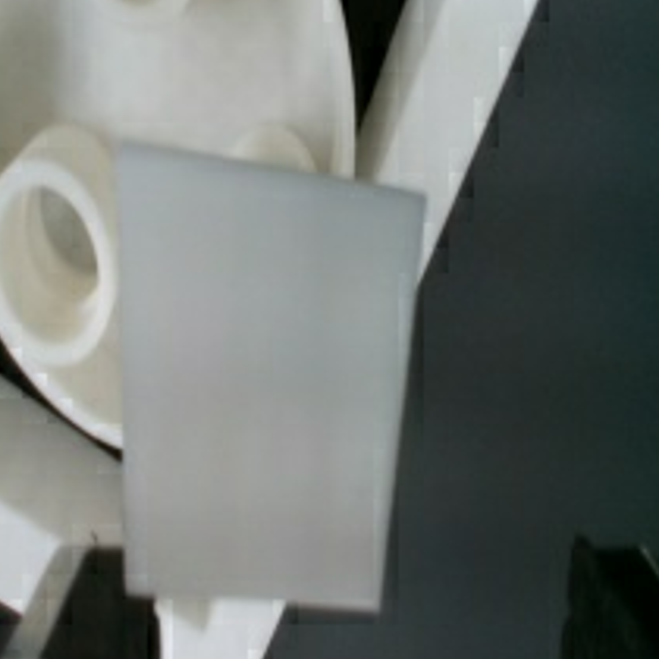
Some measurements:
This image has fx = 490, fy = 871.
What depth would a depth sensor at the camera report for the surface at 327,296? I need it in centimetres. Format: JSON
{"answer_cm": 6.8}
How distant is the surface at 425,343 from the surface at 321,569? I need it in centimetres. Format: JSON
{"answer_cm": 10.9}
Depth to the surface at 519,378, please. I need it in centimetres. Format: JSON
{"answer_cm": 18.8}
Could you estimate how far the surface at 525,271 is from the camera? I need it in centimetres. Format: JSON
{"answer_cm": 17.7}
For the log: distance between the surface at 327,296 and the surface at 519,378? I need it in centimetres. Format: JSON
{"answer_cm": 14.0}
